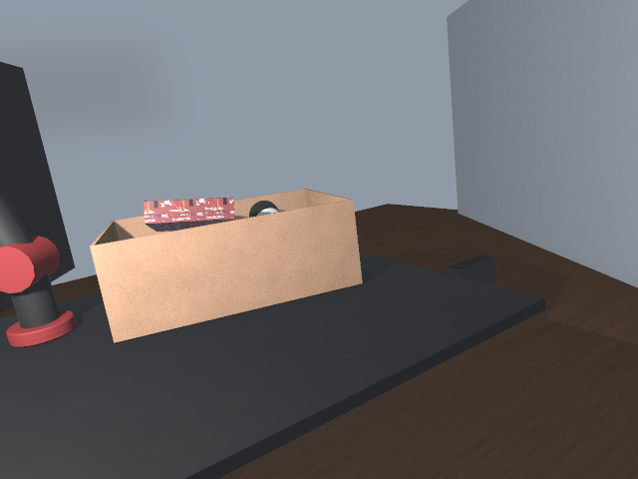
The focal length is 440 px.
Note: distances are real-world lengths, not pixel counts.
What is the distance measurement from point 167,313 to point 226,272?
0.519 feet

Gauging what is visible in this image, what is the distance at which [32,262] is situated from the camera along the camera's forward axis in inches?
39.24

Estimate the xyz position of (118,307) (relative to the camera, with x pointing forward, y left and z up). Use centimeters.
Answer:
(96.8, 43.7, -14.9)

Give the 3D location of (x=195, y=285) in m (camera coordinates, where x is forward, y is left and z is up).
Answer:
(1.014, 0.281, -0.106)

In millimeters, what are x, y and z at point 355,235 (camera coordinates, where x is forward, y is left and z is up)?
(1120, -92, 11)

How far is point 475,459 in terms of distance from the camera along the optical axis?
1.694 meters

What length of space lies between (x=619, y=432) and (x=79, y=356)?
1.924 m

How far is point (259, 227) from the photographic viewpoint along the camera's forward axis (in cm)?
103.7

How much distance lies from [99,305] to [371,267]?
0.780 m

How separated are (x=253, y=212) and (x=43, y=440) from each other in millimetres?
745

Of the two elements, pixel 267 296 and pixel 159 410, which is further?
pixel 267 296

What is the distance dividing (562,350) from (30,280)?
7.954 feet

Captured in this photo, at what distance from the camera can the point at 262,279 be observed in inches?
41.82

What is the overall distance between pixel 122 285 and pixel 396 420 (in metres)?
1.455

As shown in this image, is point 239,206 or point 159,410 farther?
point 239,206

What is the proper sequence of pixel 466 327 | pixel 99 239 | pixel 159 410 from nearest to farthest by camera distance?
pixel 159 410 < pixel 466 327 < pixel 99 239

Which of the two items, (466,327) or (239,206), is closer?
(466,327)

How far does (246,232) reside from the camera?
1.030 meters

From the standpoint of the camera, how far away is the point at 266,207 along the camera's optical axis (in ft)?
4.082

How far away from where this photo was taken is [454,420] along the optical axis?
6.326 feet

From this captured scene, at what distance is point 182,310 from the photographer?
39.93 inches

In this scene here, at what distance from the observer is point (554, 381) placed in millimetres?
2107

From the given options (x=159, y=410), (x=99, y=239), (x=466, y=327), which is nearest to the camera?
(x=159, y=410)
